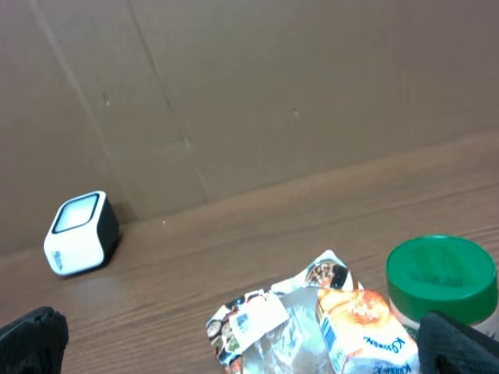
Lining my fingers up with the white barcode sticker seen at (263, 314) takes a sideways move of 1.2 cm right.
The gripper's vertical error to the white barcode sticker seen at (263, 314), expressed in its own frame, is 15.1 cm down.
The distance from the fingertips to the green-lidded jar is 18.3 cm.
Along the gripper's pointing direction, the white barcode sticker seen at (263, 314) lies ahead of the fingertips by 16.8 cm.
